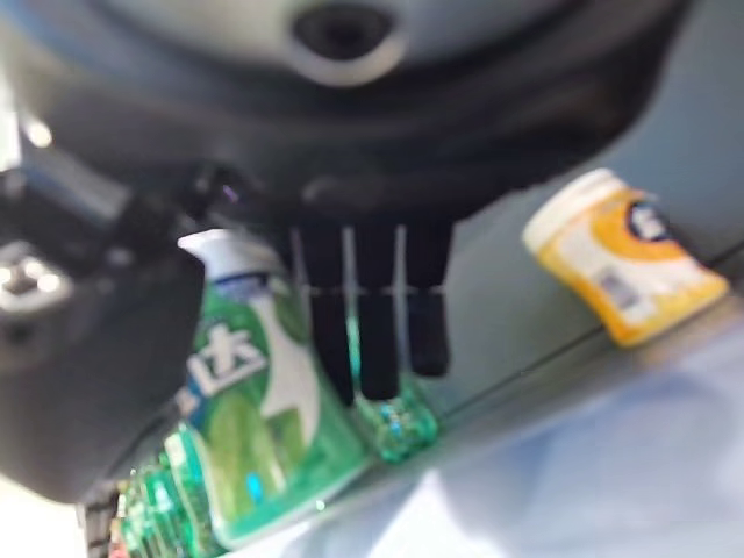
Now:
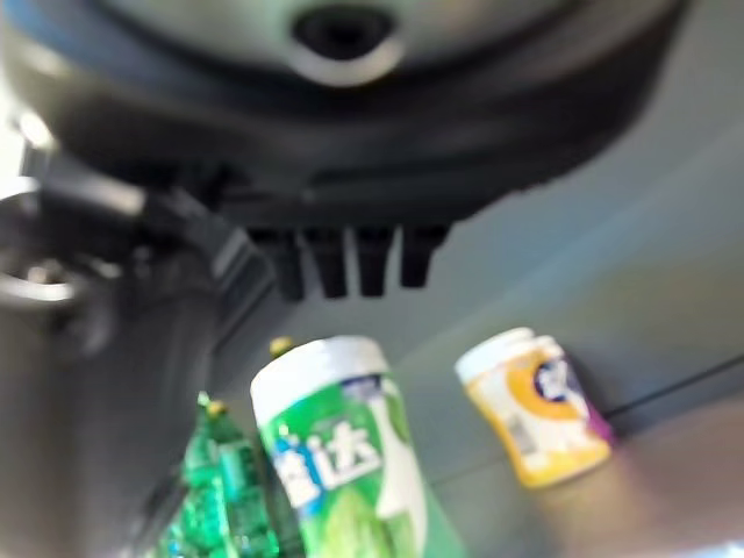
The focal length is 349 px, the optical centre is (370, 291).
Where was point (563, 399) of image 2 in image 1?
[665, 238]
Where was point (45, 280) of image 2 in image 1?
moved
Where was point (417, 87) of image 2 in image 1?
on the gripper
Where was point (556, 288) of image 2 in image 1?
[623, 145]
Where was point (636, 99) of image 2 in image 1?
on the gripper
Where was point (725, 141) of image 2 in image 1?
out of view
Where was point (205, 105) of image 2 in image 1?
on the gripper
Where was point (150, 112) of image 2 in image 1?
on the gripper
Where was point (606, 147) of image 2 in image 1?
on the gripper
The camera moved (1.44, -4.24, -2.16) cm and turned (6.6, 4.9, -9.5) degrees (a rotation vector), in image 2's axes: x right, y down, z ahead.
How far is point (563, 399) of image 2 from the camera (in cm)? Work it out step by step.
Match in image 1: (665, 238)
Lens distortion: small
Without the rotation = (665, 238) rotated by (-6.6, -4.9, 9.5) degrees = (618, 324)
Disparity in y = 324 − 399 = -75 px
Pixels from centre = 324 − 291 = 33 px
Depth = (focal length × move down − pixels from centre × move ahead) ÷ disparity = (349 × (-4.24) − 33 × (-2.16)) ÷ (-75) = (-1479.76 − (-71.28)) ÷ (-75) = -1408.48 ÷ (-75) = 18.8 cm
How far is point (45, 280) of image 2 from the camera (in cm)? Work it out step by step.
Match in image 1: it moved, so can't triangulate
Depth by eye ≈ 6.0 cm
